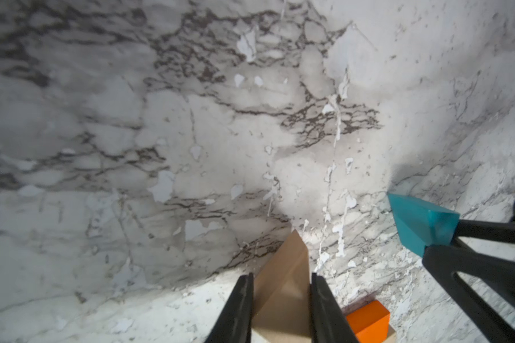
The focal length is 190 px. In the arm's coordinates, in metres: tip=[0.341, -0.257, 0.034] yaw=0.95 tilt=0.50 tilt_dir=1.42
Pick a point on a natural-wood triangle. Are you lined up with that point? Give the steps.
Natural-wood triangle: at (285, 275)
Spot straight below the gripper: (277, 283)
Error right in the image ≈ -0.001 m
Error up in the image ≈ 0.014 m
Image right, in the arm's axes = (cos(yaw), sin(yaw)) = (cos(0.95), sin(0.95)) = (0.582, 0.813)
Image up, in the arm's axes = (-sin(yaw), cos(yaw)) = (-0.813, 0.582)
Move = error right * image right + error up * image up = -0.001 * (0.582, 0.813) + 0.014 * (-0.813, 0.582) = (-0.012, 0.007) m
Goal = tip + move = (0.341, -0.257) + (-0.012, 0.007) = (0.329, -0.250) m
Length of the move = sqrt((-0.012)^2 + 0.007^2) = 0.014 m
Lined up (within 0.02 m)? 0.014 < 0.02, so yes
